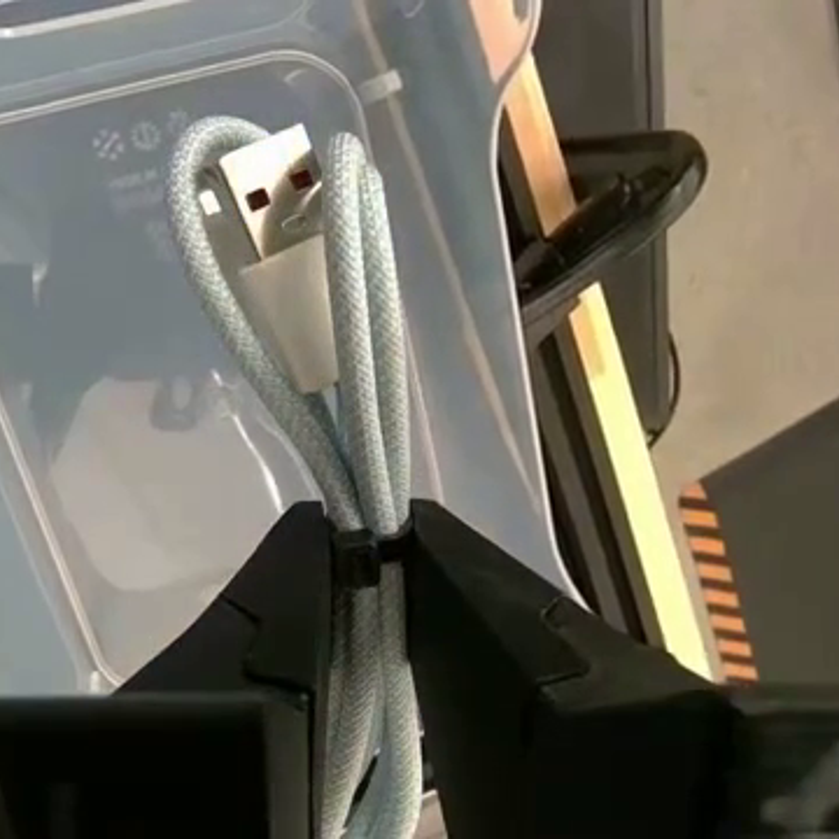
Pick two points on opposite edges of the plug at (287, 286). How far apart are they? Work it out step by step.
True size ≈ 3.4 cm
Edge pixels: (262, 140), (306, 393)
Size in the image = √((306 − 262)² + (393 − 140)²) = 257 px
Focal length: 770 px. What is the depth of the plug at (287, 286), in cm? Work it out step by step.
Depth = focal length × true size / size in the image = 770 × 3.4 / 257 = 10.2 cm
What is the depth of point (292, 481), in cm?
25.6
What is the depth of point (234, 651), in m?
0.065
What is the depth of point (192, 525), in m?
0.253
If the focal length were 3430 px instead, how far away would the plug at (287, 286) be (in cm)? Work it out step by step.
Depth = focal length × true size / size in the image = 3430 × 3.4 / 257 = 45.4 cm
